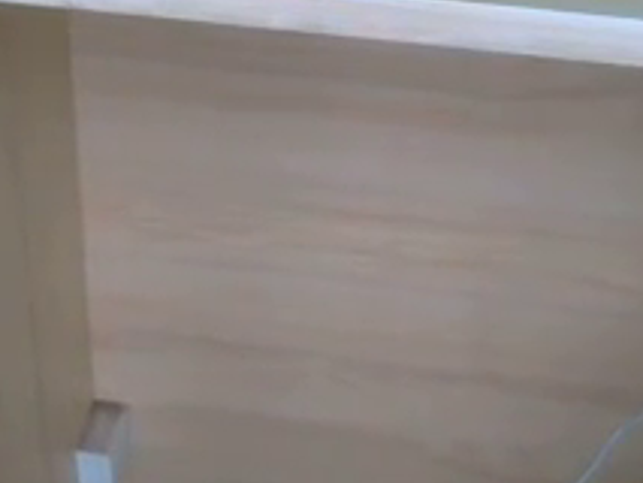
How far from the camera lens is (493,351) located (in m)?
1.072

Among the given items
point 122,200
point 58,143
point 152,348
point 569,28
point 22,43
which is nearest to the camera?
point 569,28

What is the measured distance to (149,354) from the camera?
1.110 metres

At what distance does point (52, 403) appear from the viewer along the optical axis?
999mm

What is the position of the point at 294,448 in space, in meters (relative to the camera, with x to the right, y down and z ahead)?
(-0.038, 0.251, 1.188)

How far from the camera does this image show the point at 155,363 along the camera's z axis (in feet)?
3.672

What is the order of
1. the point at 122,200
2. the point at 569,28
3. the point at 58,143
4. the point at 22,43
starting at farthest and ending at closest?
the point at 122,200, the point at 58,143, the point at 22,43, the point at 569,28

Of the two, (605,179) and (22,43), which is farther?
(605,179)

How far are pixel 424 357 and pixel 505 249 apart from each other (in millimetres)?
167

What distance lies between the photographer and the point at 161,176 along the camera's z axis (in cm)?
96.3

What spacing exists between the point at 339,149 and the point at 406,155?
62 millimetres

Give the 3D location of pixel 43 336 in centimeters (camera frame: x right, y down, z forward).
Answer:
(-27.0, 9.3, 93.2)

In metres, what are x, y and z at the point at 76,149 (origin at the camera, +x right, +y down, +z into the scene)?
(-0.239, -0.087, 0.942)

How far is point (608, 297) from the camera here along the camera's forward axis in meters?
1.015

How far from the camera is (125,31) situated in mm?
872

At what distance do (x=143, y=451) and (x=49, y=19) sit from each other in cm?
59.3

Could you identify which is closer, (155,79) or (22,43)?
(22,43)

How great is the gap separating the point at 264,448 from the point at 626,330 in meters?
0.442

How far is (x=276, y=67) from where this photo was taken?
0.884m

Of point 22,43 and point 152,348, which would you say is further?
point 152,348

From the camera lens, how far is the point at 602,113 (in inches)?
35.19

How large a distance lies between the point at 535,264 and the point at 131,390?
1.598ft

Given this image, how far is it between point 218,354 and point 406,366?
208 mm
